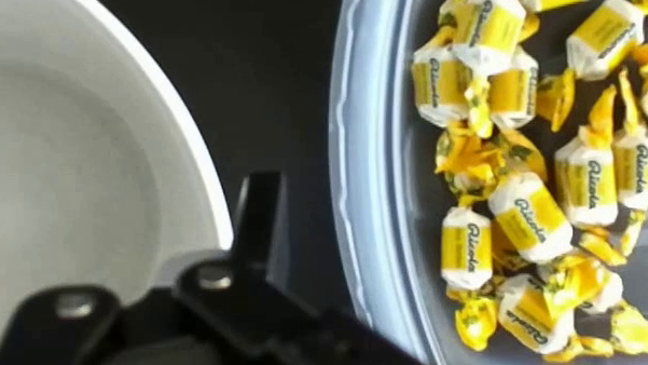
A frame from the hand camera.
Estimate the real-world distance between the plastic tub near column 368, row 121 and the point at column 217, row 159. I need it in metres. 0.068 meters.
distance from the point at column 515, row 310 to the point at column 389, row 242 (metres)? 0.059 meters.
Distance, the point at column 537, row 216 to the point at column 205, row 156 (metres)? 0.108 meters.
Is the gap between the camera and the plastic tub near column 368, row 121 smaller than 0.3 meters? Yes.
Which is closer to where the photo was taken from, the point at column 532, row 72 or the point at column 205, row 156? The point at column 205, row 156.
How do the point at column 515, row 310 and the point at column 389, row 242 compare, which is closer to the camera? The point at column 389, row 242.
